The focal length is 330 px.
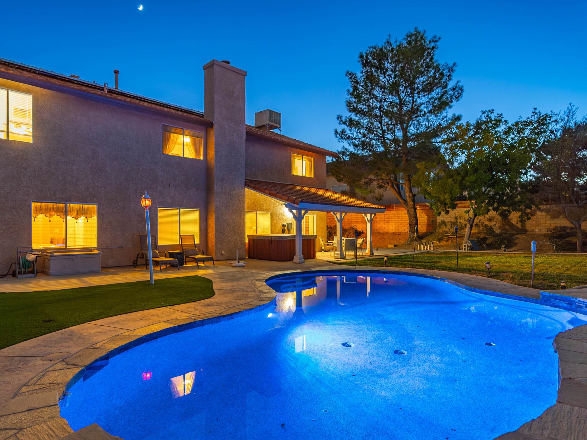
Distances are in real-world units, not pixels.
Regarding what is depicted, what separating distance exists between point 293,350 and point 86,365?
2600mm

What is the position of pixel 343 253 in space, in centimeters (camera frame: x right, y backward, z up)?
(216, -1458, -150)

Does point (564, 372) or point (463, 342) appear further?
point (463, 342)

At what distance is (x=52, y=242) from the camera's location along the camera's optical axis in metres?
10.1

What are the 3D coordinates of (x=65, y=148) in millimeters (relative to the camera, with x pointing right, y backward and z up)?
(-6914, -10193, 2158)

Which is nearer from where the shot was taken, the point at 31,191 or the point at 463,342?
the point at 463,342

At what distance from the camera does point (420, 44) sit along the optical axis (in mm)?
19558

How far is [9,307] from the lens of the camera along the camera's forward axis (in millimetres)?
5624

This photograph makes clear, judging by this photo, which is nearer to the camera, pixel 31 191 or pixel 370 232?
pixel 31 191

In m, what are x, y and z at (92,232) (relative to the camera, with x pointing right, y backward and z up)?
(-6.43, -10.66, -0.42)

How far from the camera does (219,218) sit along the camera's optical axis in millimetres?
13080

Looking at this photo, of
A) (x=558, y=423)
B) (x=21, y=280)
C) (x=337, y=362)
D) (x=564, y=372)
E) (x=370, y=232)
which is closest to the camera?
(x=558, y=423)

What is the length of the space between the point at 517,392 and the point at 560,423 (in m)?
1.52

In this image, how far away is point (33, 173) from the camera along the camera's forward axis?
9.65 m

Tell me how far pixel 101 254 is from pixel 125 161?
3.16m

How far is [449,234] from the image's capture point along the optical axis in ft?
69.2

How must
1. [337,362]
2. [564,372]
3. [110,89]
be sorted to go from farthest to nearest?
[110,89], [337,362], [564,372]

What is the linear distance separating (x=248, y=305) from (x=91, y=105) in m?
8.92

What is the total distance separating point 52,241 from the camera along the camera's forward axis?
10.1 m

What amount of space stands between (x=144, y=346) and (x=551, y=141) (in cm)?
2252

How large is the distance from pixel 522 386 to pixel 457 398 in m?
0.87

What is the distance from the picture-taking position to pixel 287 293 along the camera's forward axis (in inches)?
334

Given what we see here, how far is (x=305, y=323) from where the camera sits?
6.07 m
